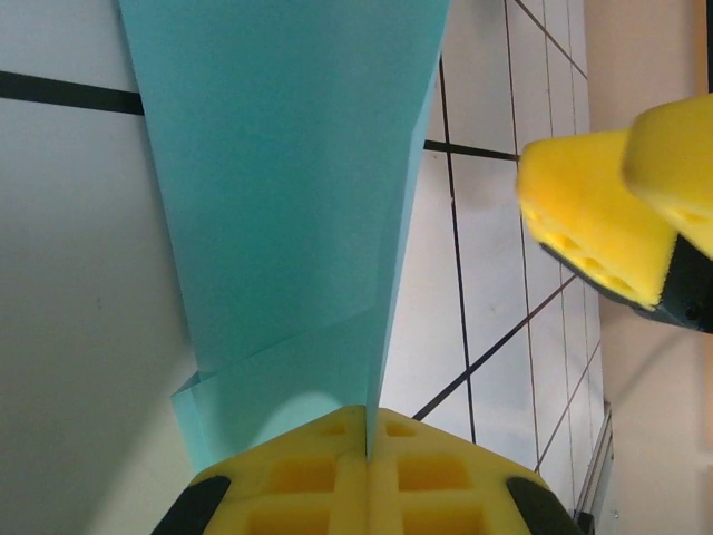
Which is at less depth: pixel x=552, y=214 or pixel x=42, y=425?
Pixel x=42, y=425.
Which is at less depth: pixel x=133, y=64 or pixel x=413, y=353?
Pixel x=133, y=64.
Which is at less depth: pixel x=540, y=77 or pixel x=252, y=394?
Pixel x=252, y=394.
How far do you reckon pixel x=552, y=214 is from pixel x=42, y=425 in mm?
125 mm.
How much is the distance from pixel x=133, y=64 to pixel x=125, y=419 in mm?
65 mm.
